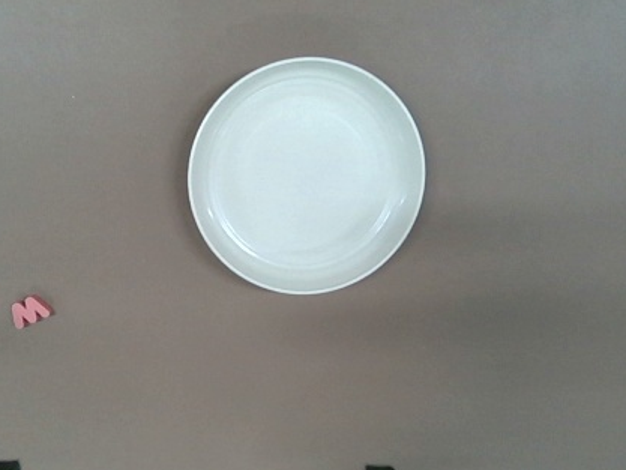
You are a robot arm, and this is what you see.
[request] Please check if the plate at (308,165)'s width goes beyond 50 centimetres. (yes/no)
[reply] No
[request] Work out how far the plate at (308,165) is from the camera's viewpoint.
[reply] 50.1 centimetres
